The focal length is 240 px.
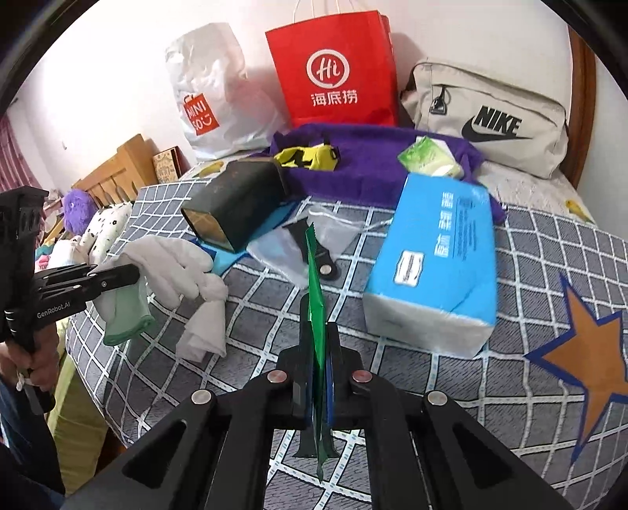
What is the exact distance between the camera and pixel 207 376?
17.5cm

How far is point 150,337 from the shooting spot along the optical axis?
207mm

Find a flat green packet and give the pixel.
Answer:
(316,290)

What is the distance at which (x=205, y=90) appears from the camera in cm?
34.9

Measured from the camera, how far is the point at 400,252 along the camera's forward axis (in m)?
0.155

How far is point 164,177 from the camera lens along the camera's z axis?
794 millimetres

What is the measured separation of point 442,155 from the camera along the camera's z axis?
0.243 meters

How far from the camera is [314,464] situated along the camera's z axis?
12.2 cm

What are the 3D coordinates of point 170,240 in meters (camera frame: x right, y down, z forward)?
(-0.149, -0.026, 0.208)

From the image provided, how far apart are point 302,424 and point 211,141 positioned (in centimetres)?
57.0

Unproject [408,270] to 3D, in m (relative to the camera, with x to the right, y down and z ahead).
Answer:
(0.056, 0.002, 0.143)

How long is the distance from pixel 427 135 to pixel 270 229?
31.4 cm

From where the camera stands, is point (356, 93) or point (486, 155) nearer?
point (486, 155)

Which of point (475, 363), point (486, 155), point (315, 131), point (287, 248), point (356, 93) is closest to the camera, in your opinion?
point (475, 363)

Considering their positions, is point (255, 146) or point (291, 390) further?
point (255, 146)

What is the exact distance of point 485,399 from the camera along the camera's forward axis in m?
0.119

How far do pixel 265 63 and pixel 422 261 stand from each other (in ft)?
2.080

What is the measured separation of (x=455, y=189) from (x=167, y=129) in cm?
96.5
